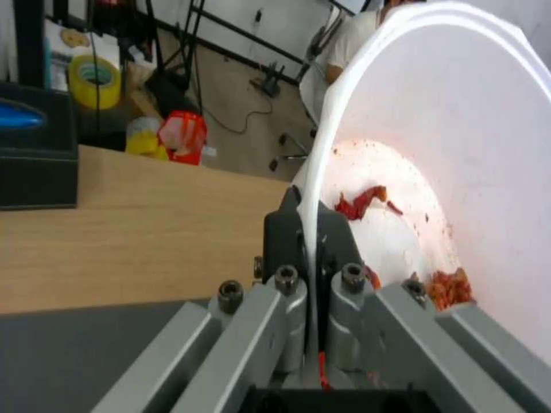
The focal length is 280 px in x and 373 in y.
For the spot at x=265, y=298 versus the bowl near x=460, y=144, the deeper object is the bowl near x=460, y=144.
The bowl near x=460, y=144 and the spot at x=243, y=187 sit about 57.3 centimeters from each other.
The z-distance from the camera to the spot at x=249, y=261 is 61.1 centimeters.
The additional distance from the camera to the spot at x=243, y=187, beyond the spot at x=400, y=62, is 56.9 centimeters.
